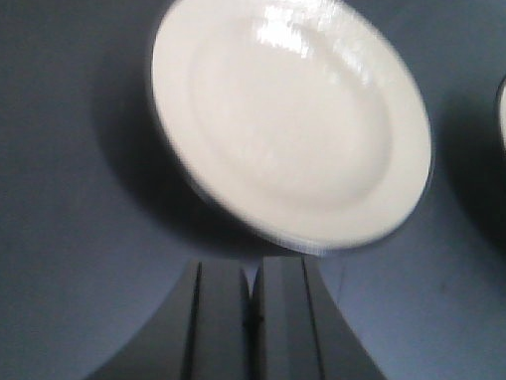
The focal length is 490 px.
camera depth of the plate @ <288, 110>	356 mm
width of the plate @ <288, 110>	210 mm
